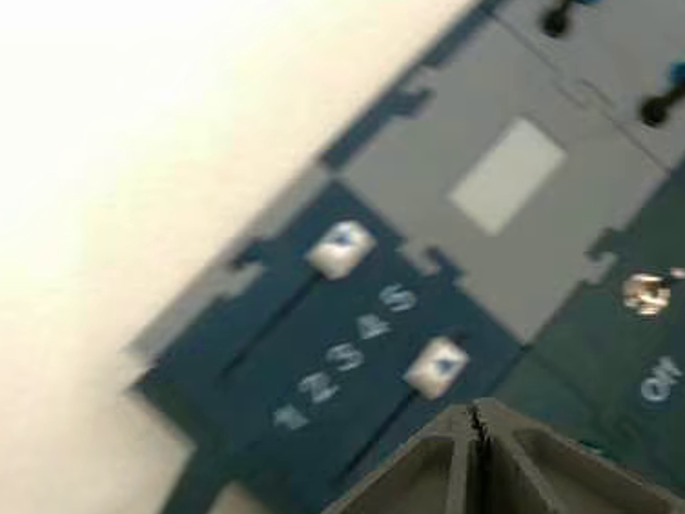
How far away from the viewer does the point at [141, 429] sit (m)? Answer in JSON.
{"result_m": 0.361}
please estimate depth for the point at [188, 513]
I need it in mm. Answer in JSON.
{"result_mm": 272}
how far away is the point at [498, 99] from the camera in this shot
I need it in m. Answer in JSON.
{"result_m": 0.321}
